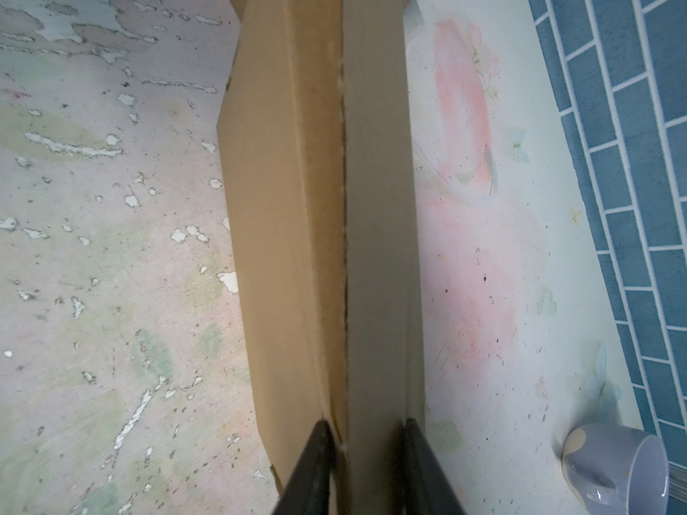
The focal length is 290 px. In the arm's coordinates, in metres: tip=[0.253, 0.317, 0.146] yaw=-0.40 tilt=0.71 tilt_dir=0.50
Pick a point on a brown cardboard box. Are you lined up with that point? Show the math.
Brown cardboard box: at (293, 90)
Where the gripper would land if lowered straight down: (359, 435)
Error right in the picture ~ -0.025 m
Error up in the picture ~ 0.096 m
Picture right, in the arm's axes = (cos(yaw), sin(yaw)) = (cos(-0.40), sin(-0.40)) = (0.921, -0.389)
Picture up, in the arm's axes = (-sin(yaw), cos(yaw)) = (0.389, 0.921)
Move = error right * picture right + error up * picture up = -0.025 * (0.921, -0.389) + 0.096 * (0.389, 0.921) = (0.014, 0.098) m
Goal = tip + move = (0.253, 0.317) + (0.014, 0.098) = (0.267, 0.415) m
Length of the move = sqrt(0.014**2 + 0.098**2) = 0.099 m
Lined up (within 0.02 m)? 0.099 >= 0.02, so no
